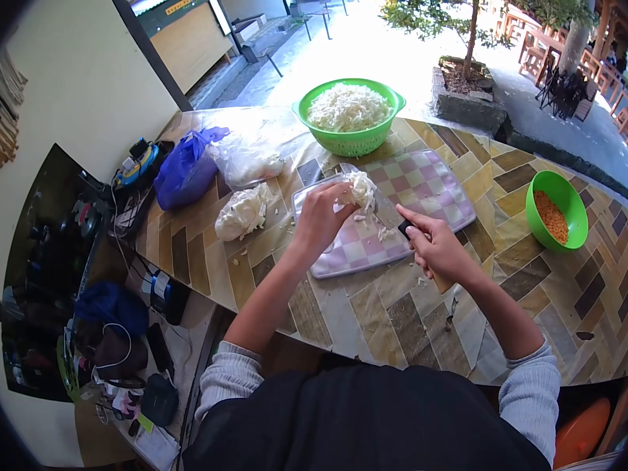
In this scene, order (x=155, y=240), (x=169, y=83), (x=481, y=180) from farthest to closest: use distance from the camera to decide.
(x=169, y=83) → (x=155, y=240) → (x=481, y=180)

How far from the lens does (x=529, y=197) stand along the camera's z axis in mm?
347

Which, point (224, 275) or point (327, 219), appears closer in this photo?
point (327, 219)

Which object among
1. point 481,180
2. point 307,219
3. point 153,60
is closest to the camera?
point 307,219

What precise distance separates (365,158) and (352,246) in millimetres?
229

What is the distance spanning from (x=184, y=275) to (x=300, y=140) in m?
0.456

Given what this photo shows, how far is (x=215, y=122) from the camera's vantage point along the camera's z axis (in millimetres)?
746

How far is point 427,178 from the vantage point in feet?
1.541

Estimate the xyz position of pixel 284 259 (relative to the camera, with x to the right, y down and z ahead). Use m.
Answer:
(-0.041, 0.034, 0.342)

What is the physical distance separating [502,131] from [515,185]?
219.4 centimetres

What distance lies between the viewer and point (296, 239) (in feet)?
1.139

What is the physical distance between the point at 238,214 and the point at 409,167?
14.73 inches

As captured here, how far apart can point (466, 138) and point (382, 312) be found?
504mm

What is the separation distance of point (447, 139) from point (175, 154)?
0.667 m

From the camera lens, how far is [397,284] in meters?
0.412

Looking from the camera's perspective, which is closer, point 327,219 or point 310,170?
point 327,219

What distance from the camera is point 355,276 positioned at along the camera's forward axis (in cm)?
43.6

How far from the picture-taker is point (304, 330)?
0.413 metres

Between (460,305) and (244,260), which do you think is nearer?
(460,305)

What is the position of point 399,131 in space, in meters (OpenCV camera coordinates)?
(0.219, -0.269, 0.557)

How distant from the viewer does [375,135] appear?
449mm

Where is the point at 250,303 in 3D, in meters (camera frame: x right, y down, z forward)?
(-0.092, 0.097, 0.329)

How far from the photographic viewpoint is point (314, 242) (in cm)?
34.4
